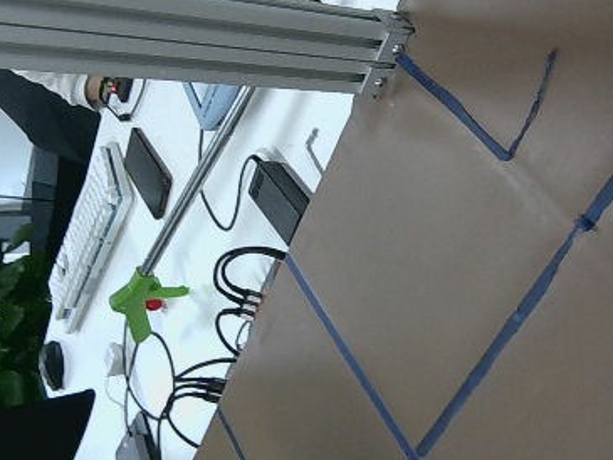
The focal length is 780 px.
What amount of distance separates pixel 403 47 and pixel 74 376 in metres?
1.207

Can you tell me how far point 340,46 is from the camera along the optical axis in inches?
22.75

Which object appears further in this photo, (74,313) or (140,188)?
(74,313)

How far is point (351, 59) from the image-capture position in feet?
1.941

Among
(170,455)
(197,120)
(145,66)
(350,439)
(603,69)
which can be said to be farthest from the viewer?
(170,455)

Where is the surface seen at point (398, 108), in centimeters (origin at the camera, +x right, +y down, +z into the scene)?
(7.4, -9.7, 62.4)

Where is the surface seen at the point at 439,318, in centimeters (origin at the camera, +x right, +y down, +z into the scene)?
(10.1, 6.7, 60.0)

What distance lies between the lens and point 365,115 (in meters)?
0.657

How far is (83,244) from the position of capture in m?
1.416

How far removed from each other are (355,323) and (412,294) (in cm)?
8.0

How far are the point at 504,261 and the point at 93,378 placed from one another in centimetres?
112.2

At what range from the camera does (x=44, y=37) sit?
46.5 centimetres

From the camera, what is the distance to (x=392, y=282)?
0.642 metres

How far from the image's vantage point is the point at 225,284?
913 millimetres

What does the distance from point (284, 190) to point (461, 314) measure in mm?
328

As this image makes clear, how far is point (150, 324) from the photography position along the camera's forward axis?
112.8 cm

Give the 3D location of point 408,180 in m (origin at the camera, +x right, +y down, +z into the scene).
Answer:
(0.081, -0.039, 0.618)

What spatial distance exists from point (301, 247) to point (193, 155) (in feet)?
1.309

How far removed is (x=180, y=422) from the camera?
3.650 feet

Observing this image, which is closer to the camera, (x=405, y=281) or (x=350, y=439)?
(x=405, y=281)

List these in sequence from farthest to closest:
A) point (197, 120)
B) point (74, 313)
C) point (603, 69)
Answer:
point (74, 313) > point (197, 120) > point (603, 69)

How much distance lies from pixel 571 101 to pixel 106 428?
1.167 m

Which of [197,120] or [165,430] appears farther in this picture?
[165,430]
